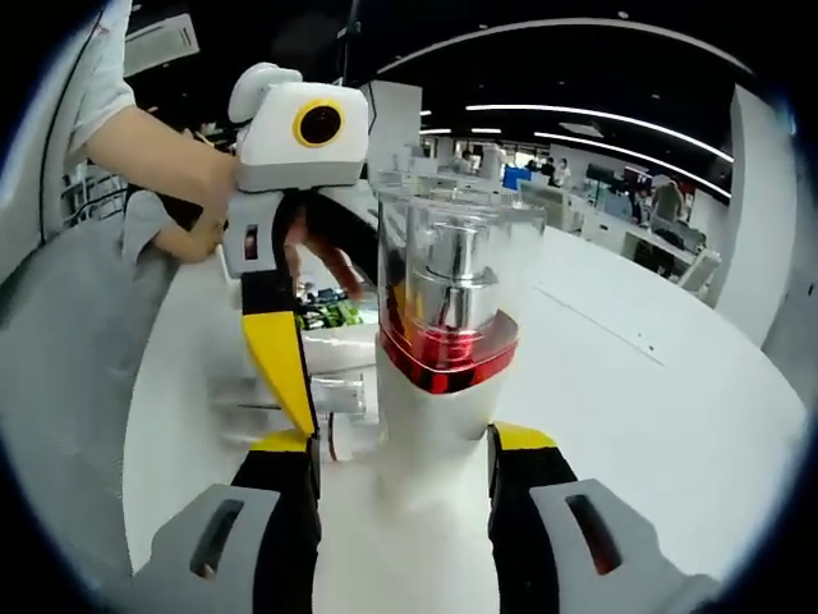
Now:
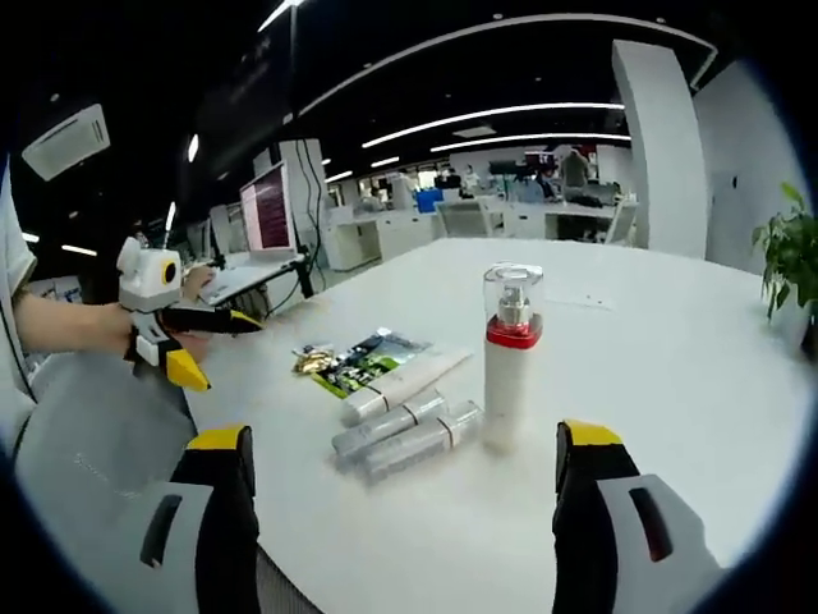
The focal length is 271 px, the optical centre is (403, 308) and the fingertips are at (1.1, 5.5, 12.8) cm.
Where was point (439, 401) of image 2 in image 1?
[349, 384]
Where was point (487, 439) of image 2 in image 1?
[381, 471]
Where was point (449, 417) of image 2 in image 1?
[348, 418]
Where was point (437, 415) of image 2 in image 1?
[335, 409]
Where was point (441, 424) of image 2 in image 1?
[329, 421]
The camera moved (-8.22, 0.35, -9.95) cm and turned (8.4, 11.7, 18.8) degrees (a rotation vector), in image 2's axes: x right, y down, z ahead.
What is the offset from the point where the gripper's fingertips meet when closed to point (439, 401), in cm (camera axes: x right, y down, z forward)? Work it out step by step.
In image 1: (349, 384)
Lens distortion: small
With the camera's turn undone = (349, 384) rotated by (-8.4, -11.7, -18.8) degrees = (322, 459)
Shift in x = 322 - 439 = -117 px
Pixels from centre = 322 - 403 = -81 px
Depth = (focal length × move right - pixels from centre × move ahead) / shift = (271 × (-8.22) - (-81) × (-9.95)) / (-117) = (-2227.62 - 805.95) / (-117) = -3033.57 / (-117) = 25.9 cm
Right of the camera ≈ 3.5 cm
Down from the camera ≈ 9.3 cm
Offset = (right, down, depth) - fingertips = (3.5, 9.3, 25.9) - (1.1, 5.5, 12.8) = (2.4, 3.8, 13.1) cm
Would the fingertips close on that exact spot? no
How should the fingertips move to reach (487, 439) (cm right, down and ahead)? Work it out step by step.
In image 1: (381, 471)
Lens distortion: significant, but it mostly cancels in the depth
With the camera's turn undone = (381, 471) rotated by (-8.4, -11.7, -18.8) degrees = (388, 542)
Shift in y = 542 - 439 = 103 px
Pixels from centre = 542 - 308 = 234 px
Depth = (focal length × move down - pixels from centre × move ahead) / shift = (271 × 0.35 - 234 × (-9.95)) / 103 = (94.85 - (-2328.3)) / 103 = 2423.15 / 103 = 23.5 cm
Right of the camera ≈ 8.2 cm
Down from the camera ≈ 12.8 cm
Offset = (right, down, depth) - fingertips = (8.2, 12.8, 23.5) - (1.1, 5.5, 12.8) = (7.1, 7.3, 10.7) cm
Would the fingertips close on that exact spot? no
